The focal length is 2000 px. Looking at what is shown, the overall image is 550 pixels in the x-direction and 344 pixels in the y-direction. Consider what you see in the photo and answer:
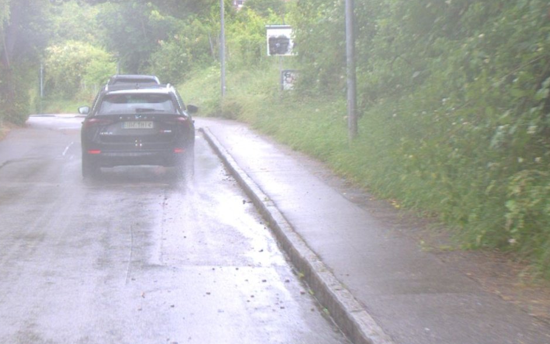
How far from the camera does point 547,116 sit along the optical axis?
13.4 metres

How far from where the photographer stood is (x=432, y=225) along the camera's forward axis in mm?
18475

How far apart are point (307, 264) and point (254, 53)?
60349mm

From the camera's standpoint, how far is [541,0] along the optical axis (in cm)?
1501

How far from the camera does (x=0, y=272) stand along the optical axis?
1589cm

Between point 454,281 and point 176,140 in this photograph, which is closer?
point 454,281

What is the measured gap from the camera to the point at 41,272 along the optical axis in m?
15.9

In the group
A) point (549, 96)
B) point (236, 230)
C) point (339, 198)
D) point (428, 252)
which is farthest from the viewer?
point (339, 198)

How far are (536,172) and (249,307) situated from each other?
89.4 inches

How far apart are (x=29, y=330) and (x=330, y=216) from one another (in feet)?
24.1

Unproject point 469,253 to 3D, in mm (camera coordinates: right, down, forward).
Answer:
(1526, 638, 15906)

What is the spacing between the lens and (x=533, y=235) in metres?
13.3

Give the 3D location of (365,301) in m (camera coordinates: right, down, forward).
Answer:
(0.59, 0.84, 13.19)

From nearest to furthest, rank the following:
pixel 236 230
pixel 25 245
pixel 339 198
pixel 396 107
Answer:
pixel 25 245
pixel 236 230
pixel 339 198
pixel 396 107

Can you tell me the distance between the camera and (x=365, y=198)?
2244cm

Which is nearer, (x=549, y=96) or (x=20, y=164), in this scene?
(x=549, y=96)

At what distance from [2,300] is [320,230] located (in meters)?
4.73

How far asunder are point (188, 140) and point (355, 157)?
2.84 metres

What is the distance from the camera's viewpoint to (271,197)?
81.3ft

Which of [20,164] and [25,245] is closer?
[25,245]

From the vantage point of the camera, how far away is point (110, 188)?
29723mm

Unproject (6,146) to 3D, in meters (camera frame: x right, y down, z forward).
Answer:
(-5.16, -0.47, 38.27)

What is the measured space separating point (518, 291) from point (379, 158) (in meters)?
12.8
